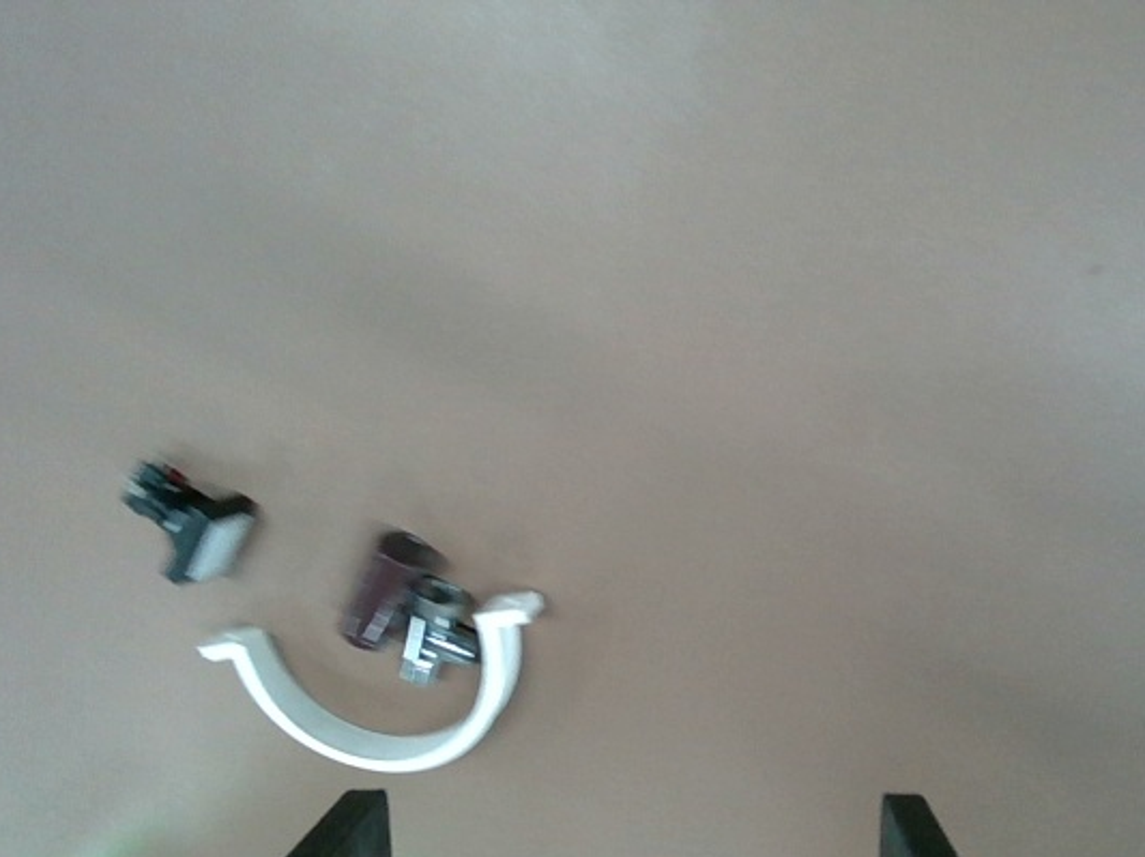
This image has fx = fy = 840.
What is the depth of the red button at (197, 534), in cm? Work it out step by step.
True size ≈ 6.2 cm
Edges: (125, 505), (238, 551)
Size in pixels = √((238 - 125)² + (551 - 505)²) = 122 px
Distance from the camera = focal length × true size / size in pixels = 840 × 6.2 / 122 = 42.7 cm
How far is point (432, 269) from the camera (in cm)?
39.1
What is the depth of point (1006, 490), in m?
0.386
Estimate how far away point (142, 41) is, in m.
0.376
